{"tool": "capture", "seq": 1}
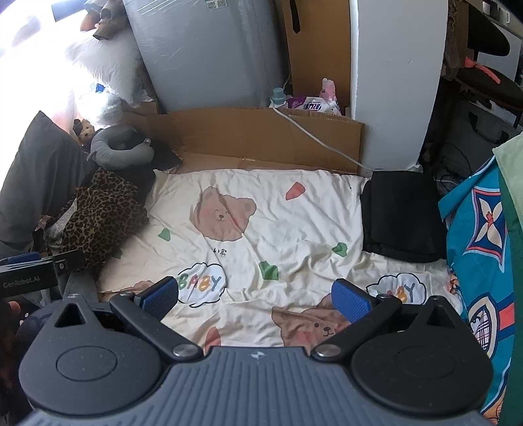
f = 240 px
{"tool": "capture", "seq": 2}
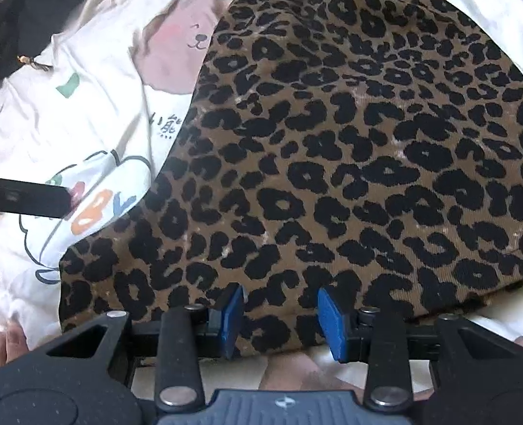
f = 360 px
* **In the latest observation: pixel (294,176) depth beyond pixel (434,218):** 3.6 cm
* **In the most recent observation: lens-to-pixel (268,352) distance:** 17.7 cm
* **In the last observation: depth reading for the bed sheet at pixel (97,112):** 35.2 cm
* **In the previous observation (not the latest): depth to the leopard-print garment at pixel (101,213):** 64.6 cm
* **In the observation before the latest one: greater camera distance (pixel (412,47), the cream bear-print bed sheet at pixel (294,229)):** the cream bear-print bed sheet at pixel (294,229)
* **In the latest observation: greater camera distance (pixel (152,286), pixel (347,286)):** pixel (152,286)
